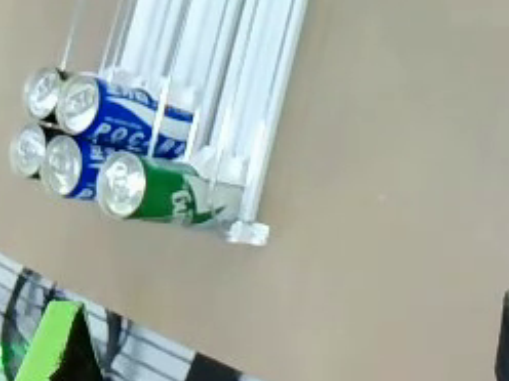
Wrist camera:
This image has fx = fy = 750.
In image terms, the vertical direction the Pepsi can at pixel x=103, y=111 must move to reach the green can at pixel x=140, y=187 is down.
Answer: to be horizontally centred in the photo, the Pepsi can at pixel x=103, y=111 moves right.
